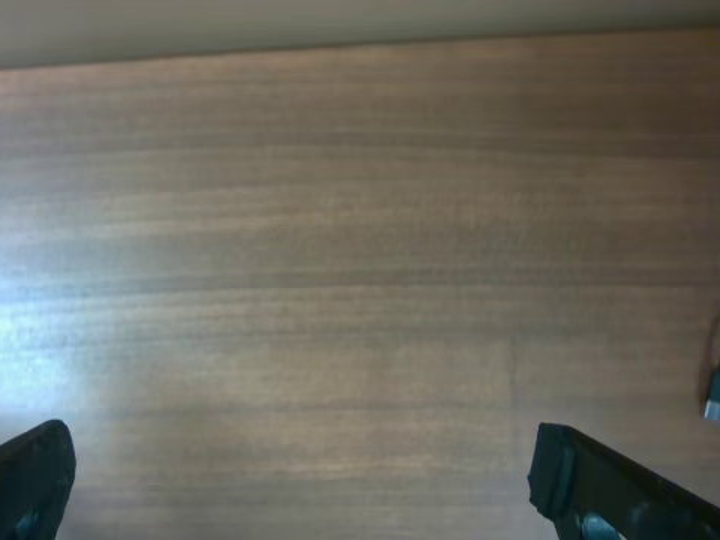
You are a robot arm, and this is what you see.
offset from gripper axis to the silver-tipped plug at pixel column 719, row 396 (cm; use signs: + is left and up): -31.9, -17.7
